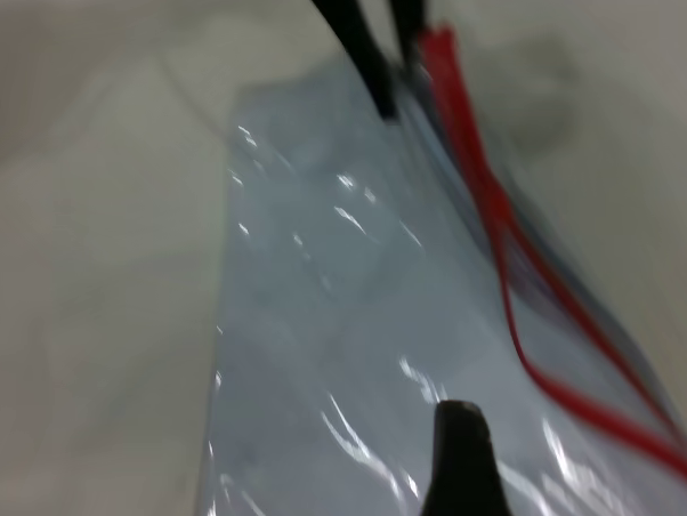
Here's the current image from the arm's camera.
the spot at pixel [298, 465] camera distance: 0.31 meters.
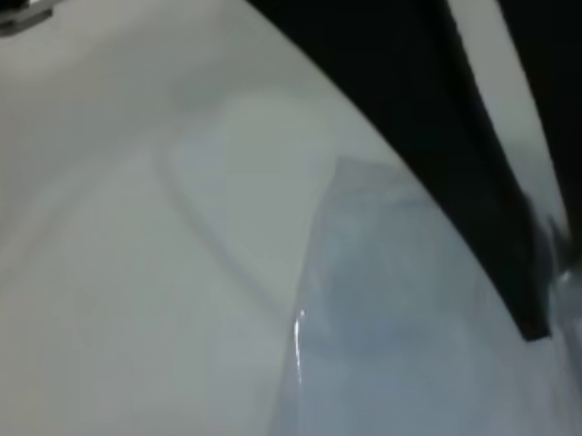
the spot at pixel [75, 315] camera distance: 0.36 meters.
